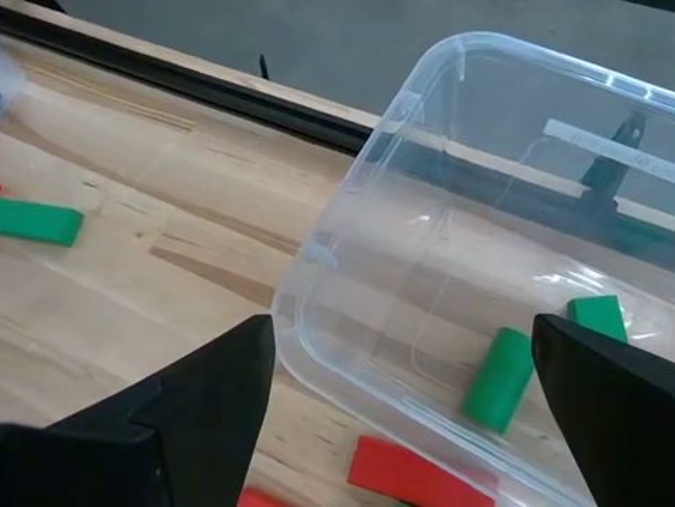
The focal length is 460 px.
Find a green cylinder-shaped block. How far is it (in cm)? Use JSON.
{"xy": [492, 396], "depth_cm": 29.1}
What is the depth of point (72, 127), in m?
0.417
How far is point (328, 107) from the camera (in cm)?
38.9
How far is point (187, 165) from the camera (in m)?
0.392
